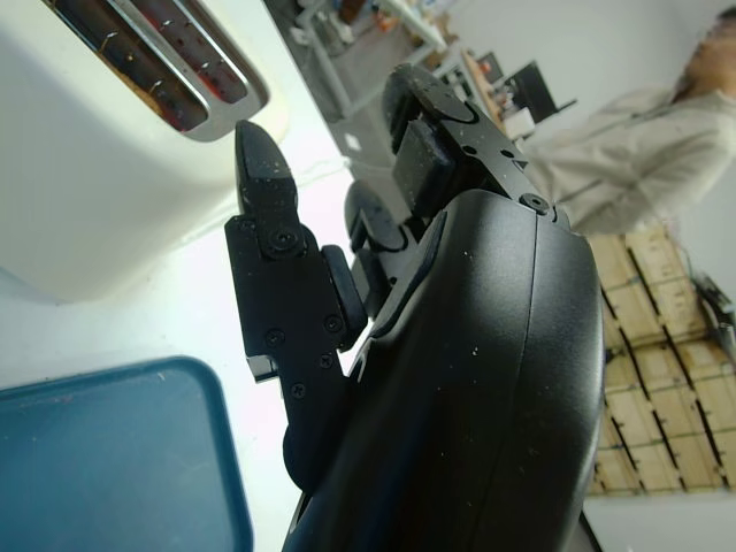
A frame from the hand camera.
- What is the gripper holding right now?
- It doesn't appear to be holding anything.
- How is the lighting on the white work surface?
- Very bright and overexposed.
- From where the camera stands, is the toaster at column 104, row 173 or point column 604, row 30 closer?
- the toaster at column 104, row 173
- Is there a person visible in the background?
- Yes, on the right side.
